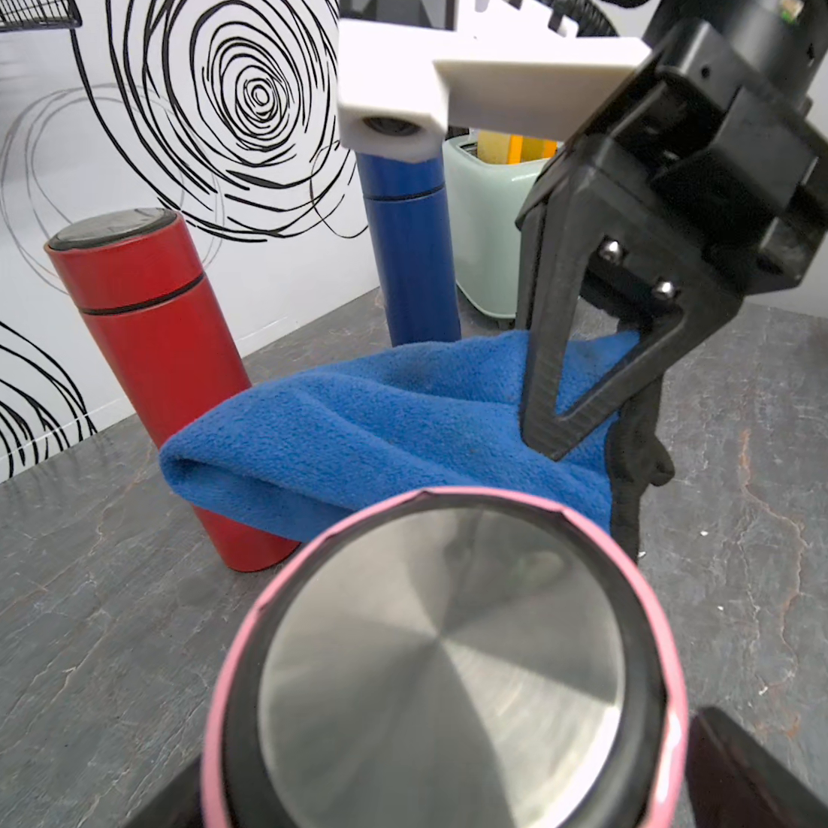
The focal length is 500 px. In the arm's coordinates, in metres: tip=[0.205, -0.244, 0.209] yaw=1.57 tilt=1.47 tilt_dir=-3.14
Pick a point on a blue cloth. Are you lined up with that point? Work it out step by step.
Blue cloth: at (334, 437)
Spot straight below the gripper: (478, 729)
Gap right in the picture ≈ -0.044 m
Gap up in the picture ≈ 0.080 m
Picture right, in the arm's axes = (cos(yaw), sin(yaw)) = (cos(1.57), sin(1.57)) = (0.001, 1.000)
Picture up, in the arm's axes = (-sin(yaw), cos(yaw)) = (-1.000, 0.001)
Move = gap right × picture right + gap up × picture up = -0.044 × (0.001, 1.000) + 0.080 × (-1.000, 0.001) = (-0.080, -0.044) m
Goal = tip + move = (0.205, -0.244) + (-0.080, -0.044) = (0.125, -0.288) m
Distance to move = √((-0.080)² + (-0.044)²) = 0.091 m
Lined up (within 0.02 m)? 0.091 ≥ 0.02, so no
